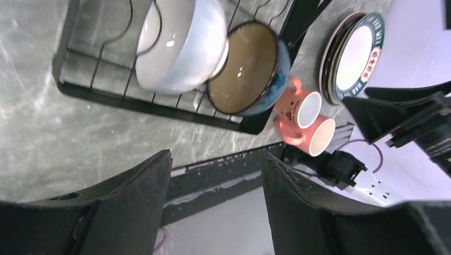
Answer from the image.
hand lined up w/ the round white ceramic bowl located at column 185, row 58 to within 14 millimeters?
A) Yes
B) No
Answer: B)
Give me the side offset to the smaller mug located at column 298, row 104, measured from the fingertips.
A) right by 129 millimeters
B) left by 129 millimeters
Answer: A)
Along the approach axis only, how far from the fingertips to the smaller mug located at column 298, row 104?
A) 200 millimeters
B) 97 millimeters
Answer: A)
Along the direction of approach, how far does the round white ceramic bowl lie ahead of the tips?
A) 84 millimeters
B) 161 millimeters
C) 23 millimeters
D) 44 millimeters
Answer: A)
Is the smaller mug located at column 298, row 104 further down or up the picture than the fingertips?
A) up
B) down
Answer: A)
